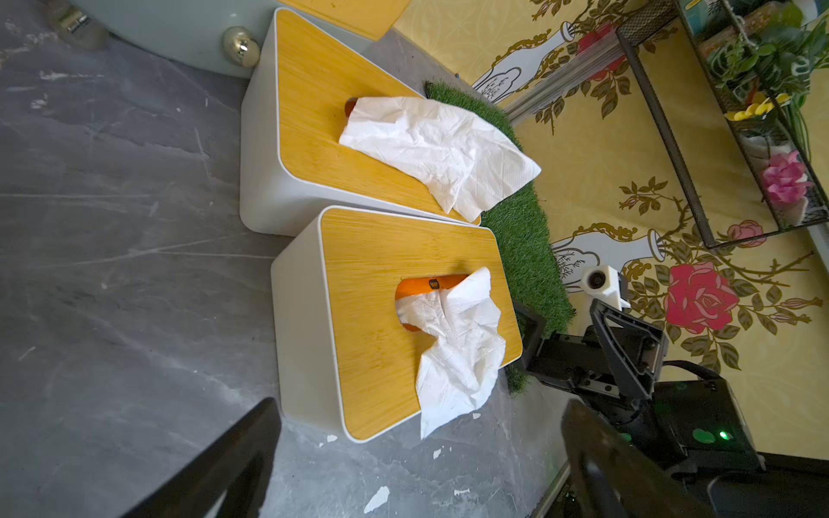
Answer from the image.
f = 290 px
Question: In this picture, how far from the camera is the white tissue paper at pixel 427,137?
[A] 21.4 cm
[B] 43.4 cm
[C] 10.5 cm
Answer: A

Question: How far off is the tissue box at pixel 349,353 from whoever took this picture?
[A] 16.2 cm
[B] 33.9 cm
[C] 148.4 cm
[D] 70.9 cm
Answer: A

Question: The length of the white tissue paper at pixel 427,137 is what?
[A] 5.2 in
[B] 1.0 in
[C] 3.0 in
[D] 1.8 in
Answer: A

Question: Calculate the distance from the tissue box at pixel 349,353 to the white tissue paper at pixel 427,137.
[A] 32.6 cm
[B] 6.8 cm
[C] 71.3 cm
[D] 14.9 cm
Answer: D

